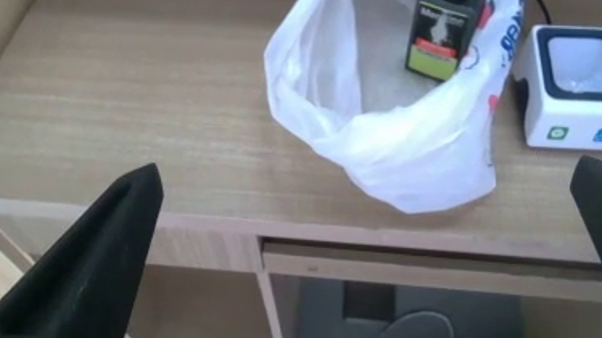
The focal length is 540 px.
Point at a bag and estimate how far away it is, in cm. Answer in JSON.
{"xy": [396, 124], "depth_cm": 42.2}
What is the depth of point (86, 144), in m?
0.532
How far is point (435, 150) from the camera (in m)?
0.433
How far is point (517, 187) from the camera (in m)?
0.508
